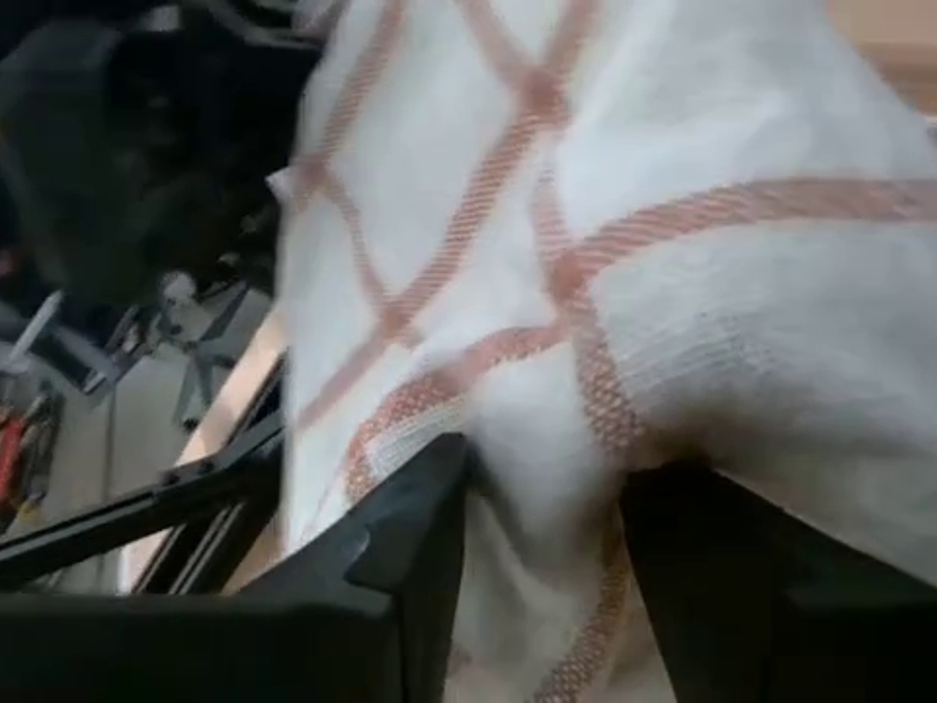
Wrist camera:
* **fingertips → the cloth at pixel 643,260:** 4.0 centimeters
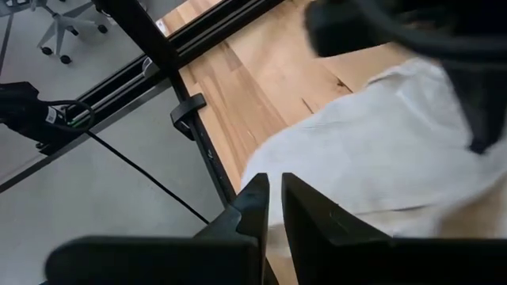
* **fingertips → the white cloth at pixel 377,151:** 19.0 centimeters
